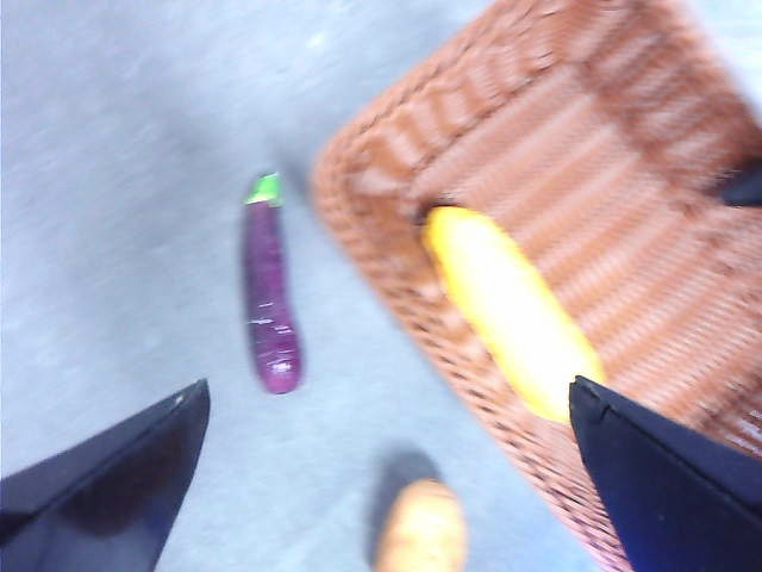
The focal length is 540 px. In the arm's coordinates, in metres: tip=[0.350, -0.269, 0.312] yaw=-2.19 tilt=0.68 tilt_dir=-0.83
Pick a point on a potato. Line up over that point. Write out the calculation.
Potato: at (422, 532)
Spot straight below the gripper: (325, 436)
Error right in the image ≈ 0.063 m
Error up in the image ≈ -0.062 m
Image right, in the arm's axes = (cos(yaw), sin(yaw)) = (cos(-2.19), sin(-2.19)) = (-0.580, -0.814)
Image up, in the arm's axes = (-sin(yaw), cos(yaw)) = (0.814, -0.580)
Move = error right * image right + error up * image up = 0.063 * (-0.580, -0.814) + (-0.062) * (0.814, -0.580) = (-0.087, -0.015) m
Goal = tip + move = (0.350, -0.269) + (-0.087, -0.015) = (0.263, -0.284) m
Distance to move = sqrt((-0.087)^2 + (-0.015)^2) = 0.088 m
Lined up before moving (within 0.02 m)? 0.088 >= 0.02, so no
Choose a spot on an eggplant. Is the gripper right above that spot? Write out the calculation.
Eggplant: at (272, 316)
Spot straight below the gripper: (325, 436)
Error right in the image ≈ -0.043 m
Error up in the image ≈ 0.081 m
Image right, in the arm's axes = (cos(yaw), sin(yaw)) = (cos(-2.19), sin(-2.19)) = (-0.580, -0.814)
Image up, in the arm's axes = (-sin(yaw), cos(yaw)) = (0.814, -0.580)
Move = error right * image right + error up * image up = -0.043 * (-0.580, -0.814) + 0.081 * (0.814, -0.580) = (0.091, -0.012) m
Goal = tip + move = (0.350, -0.269) + (0.091, -0.012) = (0.441, -0.281) m
Distance to move = sqrt(0.091^2 + (-0.012)^2) = 0.092 m
Lined up (within 0.02 m)? 0.092 >= 0.02, so no
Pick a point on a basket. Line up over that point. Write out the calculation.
Basket: at (666, 178)
Spot straight below the gripper: (325, 436)
Error right in the image ≈ 0.221 m
Error up in the image ≈ 0.169 m
Image right, in the arm's axes = (cos(yaw), sin(yaw)) = (cos(-2.19), sin(-2.19)) = (-0.580, -0.814)
Image up, in the arm's axes = (-sin(yaw), cos(yaw)) = (0.814, -0.580)
Move = error right * image right + error up * image up = 0.221 * (-0.580, -0.814) + 0.169 * (0.814, -0.580) = (0.009, -0.278) m
Goal = tip + move = (0.350, -0.269) + (0.009, -0.278) = (0.359, -0.547) m
Distance to move = sqrt(0.009^2 + (-0.278)^2) = 0.278 m
Lined up before moving (within 0.02 m)? 0.278 >= 0.02, so no
